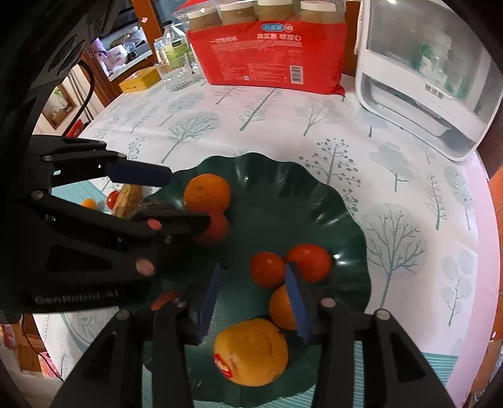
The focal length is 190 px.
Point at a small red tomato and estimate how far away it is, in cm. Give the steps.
Pixel: (267, 268)
Opposite edges: (267, 251), (267, 288)
Apparent size = 288 − 251 = 37 px
Real size ≈ 2.9 cm
Depth = focal length × real size ÷ apparent size = 190 × 2.9 ÷ 37 = 14.9 cm
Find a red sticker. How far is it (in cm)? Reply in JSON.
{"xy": [223, 367], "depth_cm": 9.2}
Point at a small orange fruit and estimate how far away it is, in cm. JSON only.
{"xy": [281, 309], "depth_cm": 12.1}
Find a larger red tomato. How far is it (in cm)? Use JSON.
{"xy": [310, 262], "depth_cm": 13.7}
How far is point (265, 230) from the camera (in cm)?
17.7
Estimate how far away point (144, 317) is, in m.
0.066
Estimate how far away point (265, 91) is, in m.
0.308
